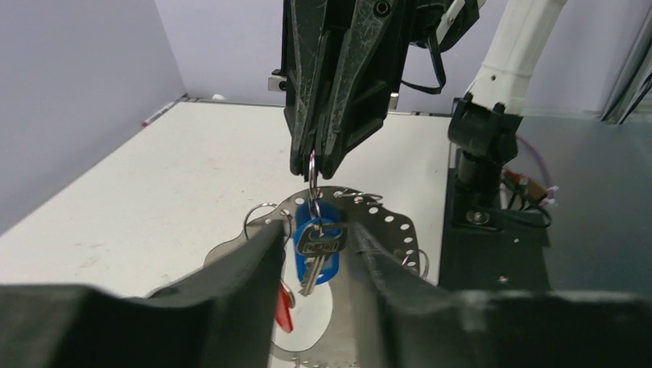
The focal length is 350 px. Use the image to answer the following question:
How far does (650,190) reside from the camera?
0.522 m

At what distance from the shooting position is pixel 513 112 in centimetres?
44.3

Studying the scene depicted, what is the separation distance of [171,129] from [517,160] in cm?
74.2

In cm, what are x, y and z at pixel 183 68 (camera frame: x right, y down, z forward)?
(-39.8, -32.1, 97.0)

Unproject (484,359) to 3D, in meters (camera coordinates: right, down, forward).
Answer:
(0.014, 0.015, 0.030)

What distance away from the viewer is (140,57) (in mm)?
855

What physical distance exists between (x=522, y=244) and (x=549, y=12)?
285 mm

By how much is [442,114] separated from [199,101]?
651 millimetres

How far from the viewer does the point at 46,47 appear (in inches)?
25.69

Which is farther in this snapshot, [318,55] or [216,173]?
[216,173]

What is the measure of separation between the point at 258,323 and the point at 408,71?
2.510ft

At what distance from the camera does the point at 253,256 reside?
10.0cm

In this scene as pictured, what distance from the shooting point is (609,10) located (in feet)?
1.990

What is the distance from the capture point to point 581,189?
53.7cm

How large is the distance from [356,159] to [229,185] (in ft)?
0.781

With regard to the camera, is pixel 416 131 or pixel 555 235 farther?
pixel 416 131

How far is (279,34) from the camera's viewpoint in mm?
821

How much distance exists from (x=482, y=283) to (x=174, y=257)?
0.423 meters

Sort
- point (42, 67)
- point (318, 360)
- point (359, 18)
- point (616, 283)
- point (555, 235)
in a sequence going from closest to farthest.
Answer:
point (359, 18) → point (318, 360) → point (616, 283) → point (555, 235) → point (42, 67)

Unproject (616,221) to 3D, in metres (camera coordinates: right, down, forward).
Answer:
(0.409, 0.053, 0.481)

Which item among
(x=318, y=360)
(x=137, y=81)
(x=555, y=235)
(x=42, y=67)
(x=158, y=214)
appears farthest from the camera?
(x=137, y=81)

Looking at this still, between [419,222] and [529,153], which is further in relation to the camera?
[529,153]

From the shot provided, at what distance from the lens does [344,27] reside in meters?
0.171
